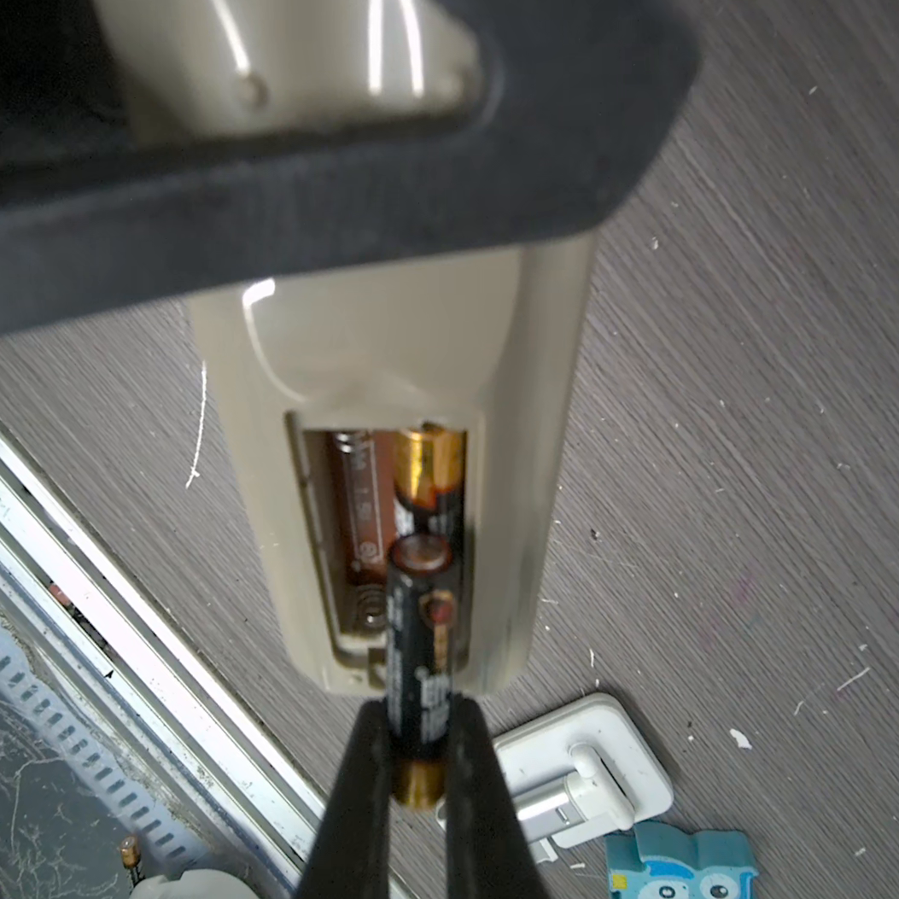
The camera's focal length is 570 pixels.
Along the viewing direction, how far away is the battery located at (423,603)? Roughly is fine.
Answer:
approx. 0.08 m
